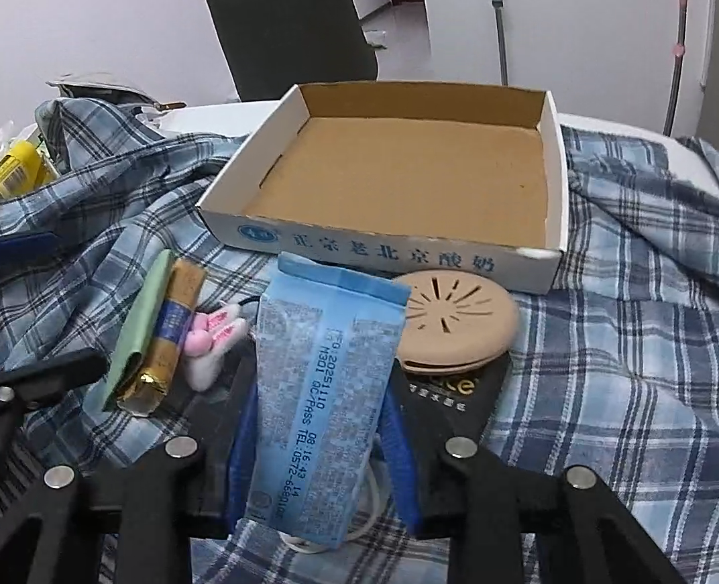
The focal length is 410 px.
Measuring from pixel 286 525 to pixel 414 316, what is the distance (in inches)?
4.77

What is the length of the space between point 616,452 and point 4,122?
1.825 m

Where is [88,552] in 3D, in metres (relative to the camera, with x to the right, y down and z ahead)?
(-0.048, 0.050, 0.052)

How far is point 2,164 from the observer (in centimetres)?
27.1

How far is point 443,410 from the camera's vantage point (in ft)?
0.576

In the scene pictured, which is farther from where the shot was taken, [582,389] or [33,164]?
[33,164]

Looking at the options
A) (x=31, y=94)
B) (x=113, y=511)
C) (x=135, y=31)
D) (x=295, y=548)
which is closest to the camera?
(x=113, y=511)

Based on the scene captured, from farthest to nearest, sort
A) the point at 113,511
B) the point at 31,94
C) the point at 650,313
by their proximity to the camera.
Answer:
the point at 31,94, the point at 650,313, the point at 113,511

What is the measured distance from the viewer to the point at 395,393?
0.100 m

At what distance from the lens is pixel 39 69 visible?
3.506 ft

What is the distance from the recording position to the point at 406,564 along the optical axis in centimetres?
14.8

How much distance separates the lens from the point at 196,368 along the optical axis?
0.213 metres

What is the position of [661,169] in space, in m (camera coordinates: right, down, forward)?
(0.270, -0.099, 0.279)

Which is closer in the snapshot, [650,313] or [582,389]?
[582,389]

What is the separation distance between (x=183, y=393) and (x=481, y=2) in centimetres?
131.7

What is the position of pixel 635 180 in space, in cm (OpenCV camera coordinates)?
(21.9, -8.1, 26.2)

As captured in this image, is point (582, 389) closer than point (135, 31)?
Yes

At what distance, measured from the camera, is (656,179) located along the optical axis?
250 mm

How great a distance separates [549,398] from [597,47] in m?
1.256

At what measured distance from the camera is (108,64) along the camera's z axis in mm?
1350

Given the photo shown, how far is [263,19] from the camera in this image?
852mm

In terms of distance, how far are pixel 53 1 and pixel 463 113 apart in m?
1.739

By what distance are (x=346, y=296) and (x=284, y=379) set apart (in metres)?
0.027
